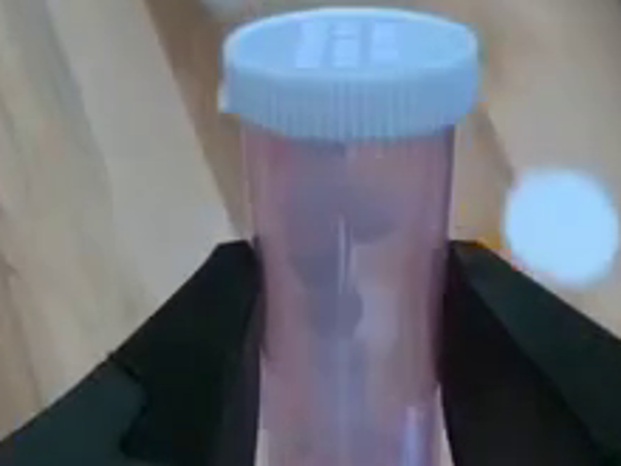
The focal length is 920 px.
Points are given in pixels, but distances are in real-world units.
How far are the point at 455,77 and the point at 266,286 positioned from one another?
0.031 meters

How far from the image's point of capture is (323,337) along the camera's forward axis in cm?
10.1

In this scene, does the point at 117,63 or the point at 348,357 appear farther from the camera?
the point at 117,63

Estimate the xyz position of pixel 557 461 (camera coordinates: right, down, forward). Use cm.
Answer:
(1.8, 1.6, 7.0)

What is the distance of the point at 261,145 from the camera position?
9.6cm

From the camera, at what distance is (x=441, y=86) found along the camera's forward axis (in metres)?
0.093

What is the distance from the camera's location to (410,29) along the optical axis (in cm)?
10.2

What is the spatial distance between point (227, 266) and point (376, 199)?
0.058ft

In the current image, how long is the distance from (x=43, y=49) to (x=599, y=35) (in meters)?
0.269

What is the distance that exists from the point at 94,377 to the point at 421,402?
4.5 centimetres

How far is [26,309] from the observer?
38.4 centimetres

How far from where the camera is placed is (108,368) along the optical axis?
75 mm

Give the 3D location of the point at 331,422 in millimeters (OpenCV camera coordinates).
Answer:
(2, 21, 105)

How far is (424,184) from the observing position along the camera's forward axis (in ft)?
0.316

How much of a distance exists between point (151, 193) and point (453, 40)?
0.318 metres

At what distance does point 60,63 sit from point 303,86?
35.0cm

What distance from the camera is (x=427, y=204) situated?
98mm

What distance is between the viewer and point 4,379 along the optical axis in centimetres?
37.6

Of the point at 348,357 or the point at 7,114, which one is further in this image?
the point at 7,114

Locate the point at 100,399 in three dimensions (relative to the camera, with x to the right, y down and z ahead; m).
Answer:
(-0.016, 0.012, 0.069)
